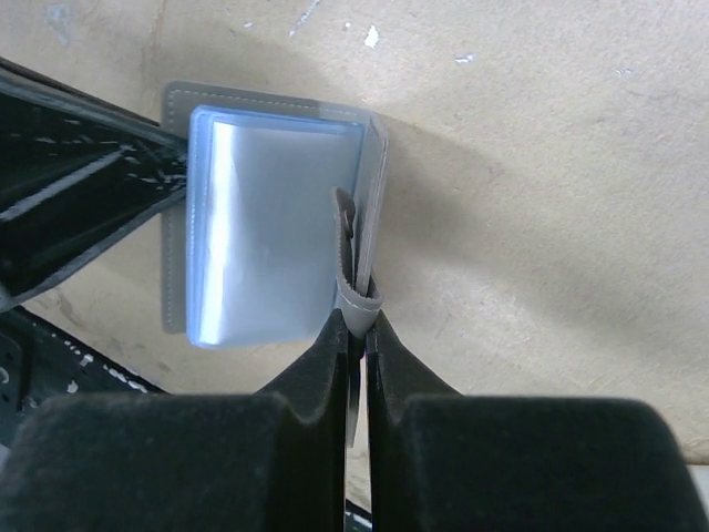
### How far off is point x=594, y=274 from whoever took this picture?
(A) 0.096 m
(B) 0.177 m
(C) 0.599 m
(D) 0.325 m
B

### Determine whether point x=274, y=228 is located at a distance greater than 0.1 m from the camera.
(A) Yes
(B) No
A

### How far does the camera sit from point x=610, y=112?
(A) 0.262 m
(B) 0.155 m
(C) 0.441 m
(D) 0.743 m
B

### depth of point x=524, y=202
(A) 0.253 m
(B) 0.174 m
B

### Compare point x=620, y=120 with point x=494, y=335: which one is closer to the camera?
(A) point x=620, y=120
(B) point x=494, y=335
A

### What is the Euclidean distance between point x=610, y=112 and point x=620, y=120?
0.005 m

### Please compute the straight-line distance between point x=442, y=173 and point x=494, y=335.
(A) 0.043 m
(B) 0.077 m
B

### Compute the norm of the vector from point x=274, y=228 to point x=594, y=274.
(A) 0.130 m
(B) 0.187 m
A

